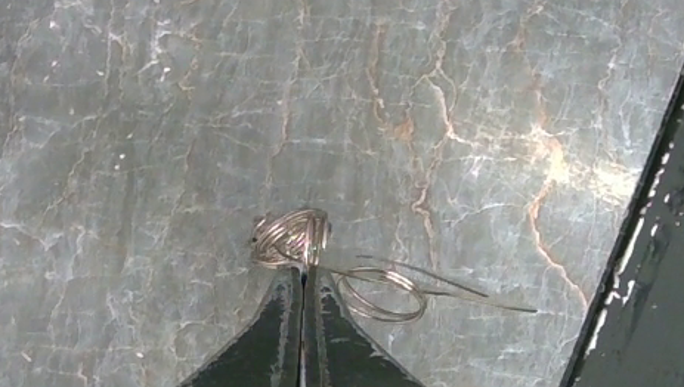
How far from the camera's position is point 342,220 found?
38.0 cm

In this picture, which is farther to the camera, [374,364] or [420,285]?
[420,285]

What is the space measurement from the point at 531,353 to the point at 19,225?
0.32 metres

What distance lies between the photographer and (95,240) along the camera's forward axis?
0.39m

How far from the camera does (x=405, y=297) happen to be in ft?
1.22

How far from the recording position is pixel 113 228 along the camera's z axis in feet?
1.27

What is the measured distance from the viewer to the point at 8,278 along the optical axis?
38.6cm

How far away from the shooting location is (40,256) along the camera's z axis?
0.39m

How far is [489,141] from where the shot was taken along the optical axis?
0.38 meters

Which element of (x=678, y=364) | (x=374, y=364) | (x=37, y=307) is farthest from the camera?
(x=37, y=307)

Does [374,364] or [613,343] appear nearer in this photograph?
[374,364]

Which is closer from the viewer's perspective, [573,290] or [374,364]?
[374,364]

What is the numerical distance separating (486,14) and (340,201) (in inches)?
5.63

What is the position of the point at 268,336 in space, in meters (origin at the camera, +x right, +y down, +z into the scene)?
(-0.012, 0.022, 0.100)

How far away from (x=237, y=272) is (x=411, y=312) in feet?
0.34

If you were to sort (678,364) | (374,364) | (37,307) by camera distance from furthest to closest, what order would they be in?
(37,307) > (678,364) > (374,364)

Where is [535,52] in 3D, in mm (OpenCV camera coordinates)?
(114, -83, 384)

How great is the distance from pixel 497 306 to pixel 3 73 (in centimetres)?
34.0

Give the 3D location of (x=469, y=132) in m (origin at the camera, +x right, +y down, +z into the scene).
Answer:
(0.074, -0.036, 0.381)

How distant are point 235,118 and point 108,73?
88 mm

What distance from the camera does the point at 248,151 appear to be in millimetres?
387

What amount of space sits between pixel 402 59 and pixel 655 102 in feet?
0.48

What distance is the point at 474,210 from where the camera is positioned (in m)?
0.38
